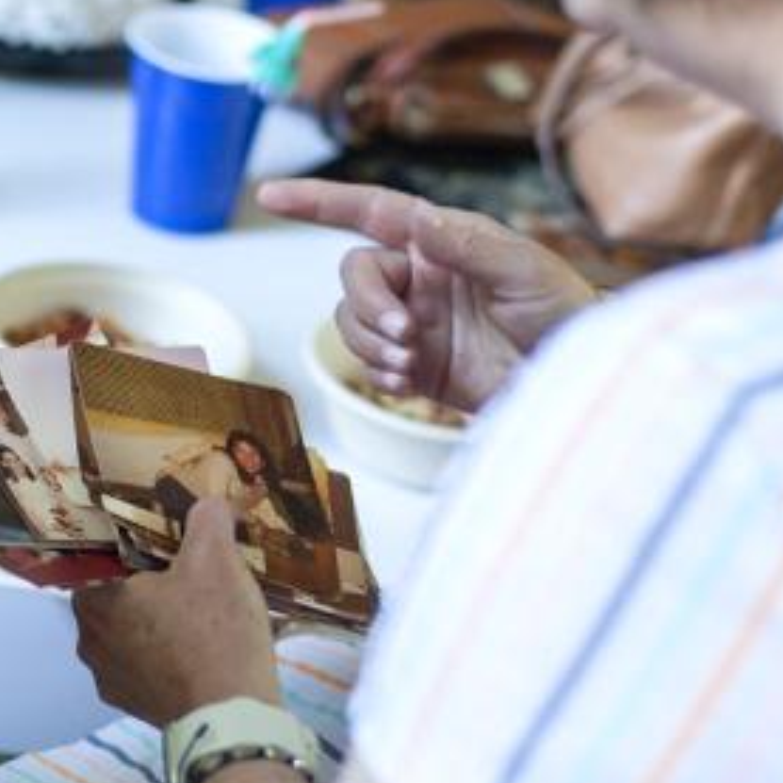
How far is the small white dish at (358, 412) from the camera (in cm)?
133.9
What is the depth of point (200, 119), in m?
1.56
